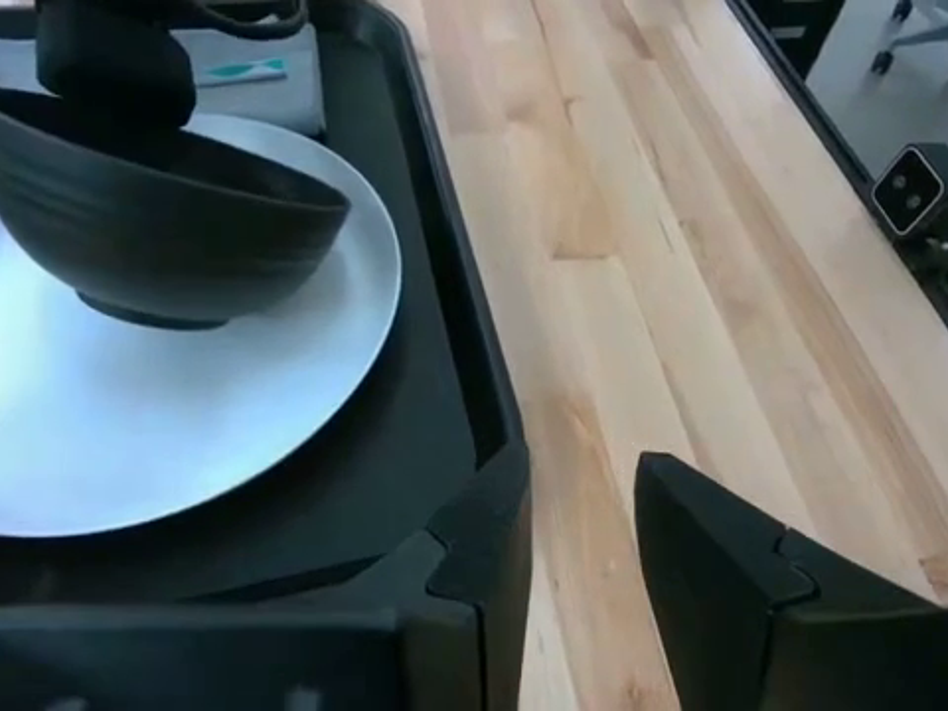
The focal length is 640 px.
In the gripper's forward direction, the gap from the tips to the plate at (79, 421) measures 170 mm.
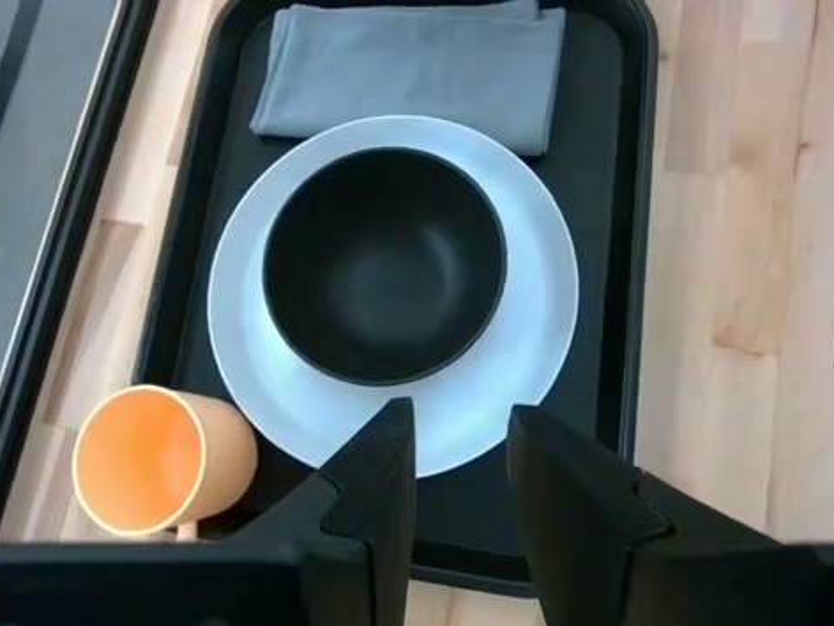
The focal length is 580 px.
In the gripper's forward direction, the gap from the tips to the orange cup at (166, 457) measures 240 mm.
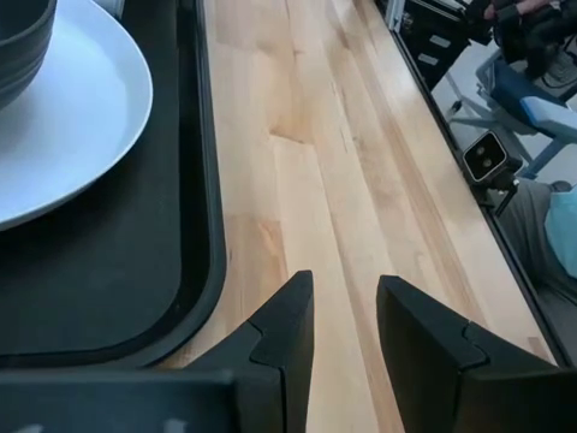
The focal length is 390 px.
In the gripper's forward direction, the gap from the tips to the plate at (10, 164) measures 110 mm.
